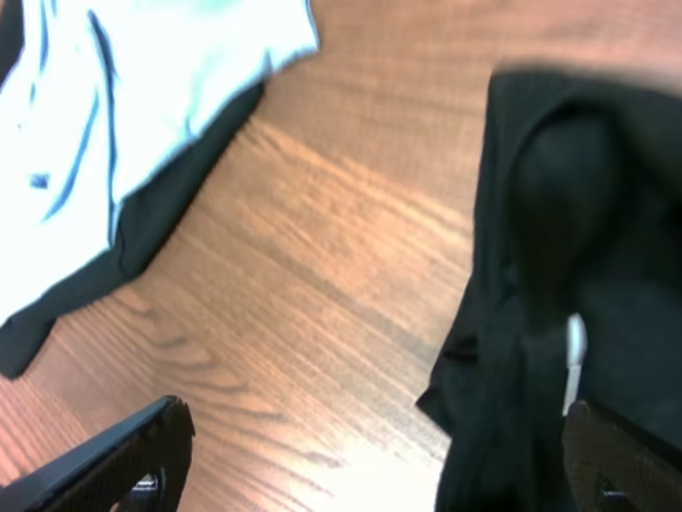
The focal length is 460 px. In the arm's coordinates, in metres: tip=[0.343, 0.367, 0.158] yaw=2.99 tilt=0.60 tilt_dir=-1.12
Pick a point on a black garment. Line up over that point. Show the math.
Black garment: at (657, 199)
Spot straight below the gripper: (487, 338)
Offset right in the picture ≈ 0.081 m
Offset up in the picture ≈ 0.069 m
Picture right, in the arm's axes = (cos(yaw), sin(yaw)) = (cos(2.99), sin(2.99)) = (-0.989, 0.151)
Picture up, in the arm's axes = (-sin(yaw), cos(yaw)) = (-0.151, -0.989)
Move = offset right · picture right + offset up · picture up = 0.081 · (-0.989, 0.151) + 0.069 · (-0.151, -0.989) = (-0.091, -0.056) m
Goal = tip + move = (0.343, 0.367) + (-0.091, -0.056) = (0.252, 0.311) m
Distance to move = √((-0.091)² + (-0.056)²) = 0.107 m
Lined up before the move (within 0.02 m)? 0.107 ≥ 0.02, so no
